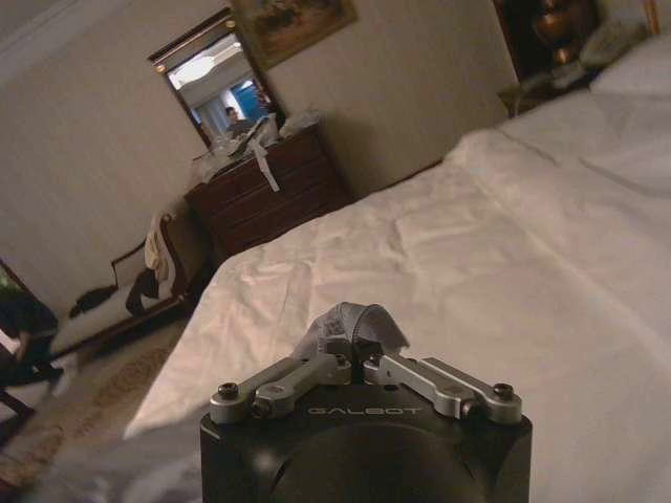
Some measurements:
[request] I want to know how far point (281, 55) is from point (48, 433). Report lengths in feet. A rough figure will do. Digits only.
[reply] 11
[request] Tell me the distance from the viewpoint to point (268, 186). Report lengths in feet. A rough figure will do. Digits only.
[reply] 10
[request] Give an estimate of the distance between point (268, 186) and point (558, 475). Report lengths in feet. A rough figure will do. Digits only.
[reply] 10
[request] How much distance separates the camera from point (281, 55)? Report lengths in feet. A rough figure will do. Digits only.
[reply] 11
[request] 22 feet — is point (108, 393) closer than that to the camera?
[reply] yep
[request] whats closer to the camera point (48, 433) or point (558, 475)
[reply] point (558, 475)
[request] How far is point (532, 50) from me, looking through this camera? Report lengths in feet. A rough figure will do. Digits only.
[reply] 10
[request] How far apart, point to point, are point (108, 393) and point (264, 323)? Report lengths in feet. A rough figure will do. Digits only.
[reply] 8
